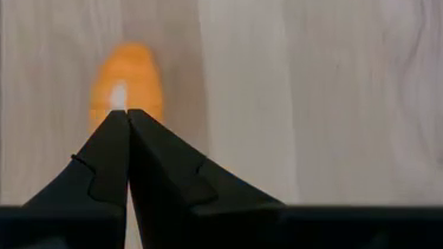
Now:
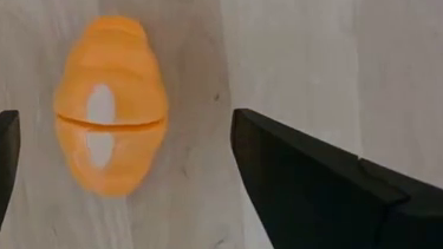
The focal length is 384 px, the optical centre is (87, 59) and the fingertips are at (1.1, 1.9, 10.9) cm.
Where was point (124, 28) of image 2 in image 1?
[138, 49]
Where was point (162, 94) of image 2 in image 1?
[159, 94]
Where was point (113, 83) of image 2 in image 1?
[128, 86]
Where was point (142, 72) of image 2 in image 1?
[147, 79]
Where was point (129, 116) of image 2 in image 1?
[136, 106]
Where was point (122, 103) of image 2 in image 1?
[132, 99]
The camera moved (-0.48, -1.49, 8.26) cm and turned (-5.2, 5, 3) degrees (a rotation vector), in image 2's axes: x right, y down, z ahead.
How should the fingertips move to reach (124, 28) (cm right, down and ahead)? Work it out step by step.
In image 1: (138, 49)
Lens distortion: small
Without the rotation = (138, 49) rotated by (5.2, -5, -3) degrees = (103, 12)
Shift in x = 103 - 124 = -21 px
Pixels from centre = 103 - 87 = 16 px
Depth = (focal length × move right - pixels from centre × move ahead) / shift = (384 × (-0.48) - 16 × 8.26) / (-21) = (-184.32 - 132.16) / (-21) = -316.48 / (-21) = 15.1 cm
Right of the camera = (x - centre x) × depth / focal length = (124 - 87) × 15.1 / 384 = 1.5 cm
Down from the camera = (y - centre y) × depth / focal length = (28 - 59) × 15.1 / 384 = -1.2 cm
Offset = (right, down, depth) - fingertips = (1.5, -1.2, 15.1) - (1.1, 1.9, 10.9) = (0.4, -3.1, 4.2) cm
Is that point where the fingertips would close? no
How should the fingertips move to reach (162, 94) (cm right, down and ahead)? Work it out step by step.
In image 1: (159, 94)
Lens distortion: small
Without the rotation = (159, 94) rotated by (5.2, -5, -3) degrees = (125, 56)
Shift in y = 56 - 94 = -38 px
Pixels from centre = 56 - 59 = -3 px
Depth = (focal length × move down - pixels from centre × move ahead) / shift = (384 × (-1.49) - (-3) × 8.26) / (-38) = (-572.16 - (-24.78)) / (-38) = -547.38 / (-38) = 14.4 cm
Right of the camera = (x - centre x) × depth / focal length = (162 - 87) × 14.4 / 384 = 2.8 cm
Down from the camera = (y - centre y) × depth / focal length = (94 - 59) × 14.4 / 384 = 1.3 cm
Offset = (right, down, depth) - fingertips = (2.8, 1.3, 14.4) - (1.1, 1.9, 10.9) = (1.7, -0.6, 3.5) cm
Is that point where the fingertips would close? no
